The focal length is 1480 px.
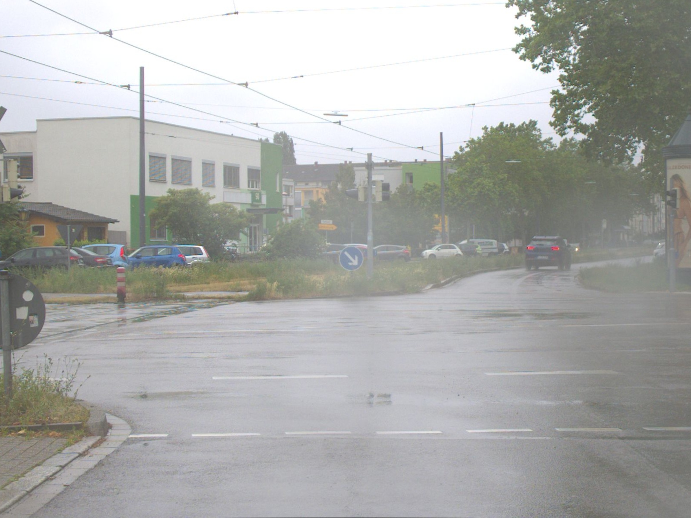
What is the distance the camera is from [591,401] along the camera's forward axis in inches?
540

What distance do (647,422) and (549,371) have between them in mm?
4569

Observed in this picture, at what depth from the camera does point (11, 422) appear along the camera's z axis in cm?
1097

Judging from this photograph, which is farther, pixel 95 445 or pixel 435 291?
pixel 435 291

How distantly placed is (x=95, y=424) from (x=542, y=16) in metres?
45.8

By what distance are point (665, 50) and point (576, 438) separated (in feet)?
130

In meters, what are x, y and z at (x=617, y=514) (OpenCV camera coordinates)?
(1.51, 1.41, 8.21)

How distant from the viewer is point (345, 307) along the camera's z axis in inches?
1147

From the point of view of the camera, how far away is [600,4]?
51.2 metres

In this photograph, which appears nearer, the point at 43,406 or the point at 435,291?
the point at 43,406

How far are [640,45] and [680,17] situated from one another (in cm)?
159

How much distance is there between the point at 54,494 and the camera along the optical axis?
8.64m

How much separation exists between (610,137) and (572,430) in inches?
1898

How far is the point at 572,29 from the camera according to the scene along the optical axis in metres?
50.3

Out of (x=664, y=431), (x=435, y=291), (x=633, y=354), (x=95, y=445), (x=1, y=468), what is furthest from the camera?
(x=435, y=291)

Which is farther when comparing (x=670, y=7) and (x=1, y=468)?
(x=670, y=7)

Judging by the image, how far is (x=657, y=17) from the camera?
4893 centimetres

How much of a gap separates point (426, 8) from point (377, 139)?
131 inches

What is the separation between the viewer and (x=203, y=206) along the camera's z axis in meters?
77.0

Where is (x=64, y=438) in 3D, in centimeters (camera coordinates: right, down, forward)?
(-203, 129, 1068)

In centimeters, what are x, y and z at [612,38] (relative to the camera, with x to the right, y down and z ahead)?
(900, -740, 4991)

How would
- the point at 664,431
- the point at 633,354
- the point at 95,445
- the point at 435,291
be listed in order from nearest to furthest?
1. the point at 95,445
2. the point at 664,431
3. the point at 633,354
4. the point at 435,291

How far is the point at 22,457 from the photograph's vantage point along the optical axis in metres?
9.94
